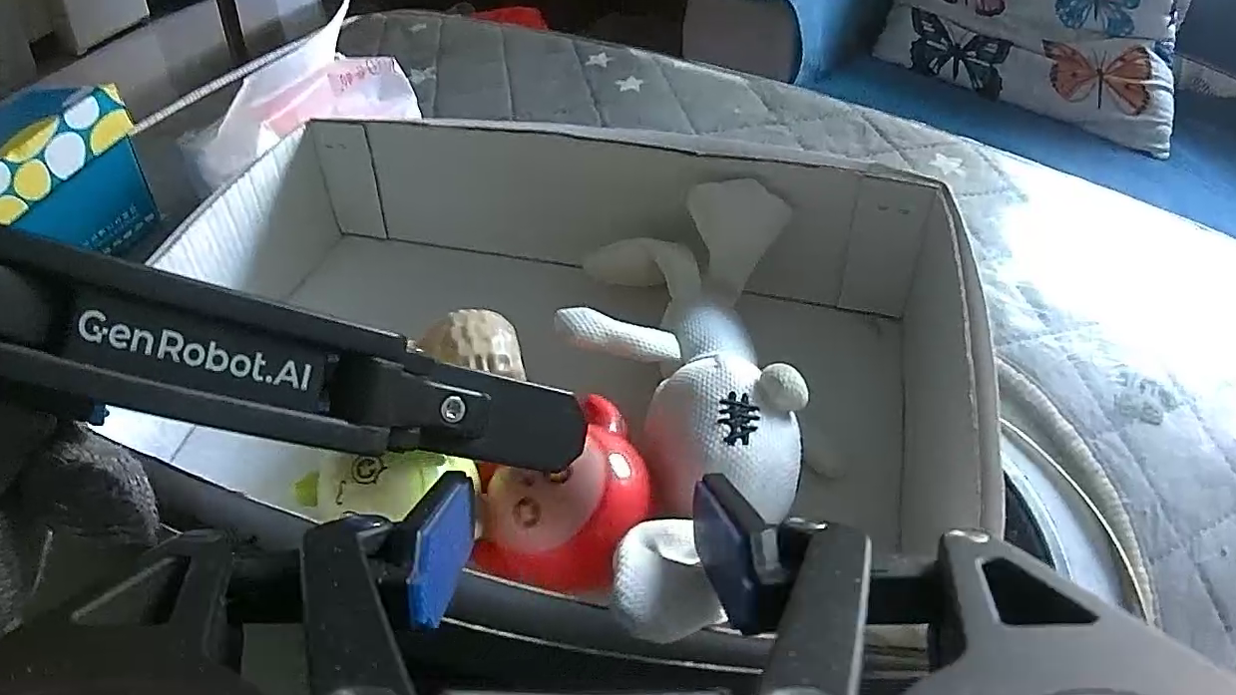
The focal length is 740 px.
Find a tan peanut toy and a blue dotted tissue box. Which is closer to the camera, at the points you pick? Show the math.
Tan peanut toy: at (474, 343), depth ~ 23.8 cm
Blue dotted tissue box: at (50, 169), depth ~ 31.9 cm
Comparison: 23.8 < 31.9
Closer to the camera: tan peanut toy
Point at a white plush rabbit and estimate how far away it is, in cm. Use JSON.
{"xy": [723, 408], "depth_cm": 20.3}
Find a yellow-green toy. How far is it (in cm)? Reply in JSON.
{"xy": [374, 478], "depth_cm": 19.3}
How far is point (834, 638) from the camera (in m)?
0.067
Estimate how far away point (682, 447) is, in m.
0.198
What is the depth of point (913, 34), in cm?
123.3
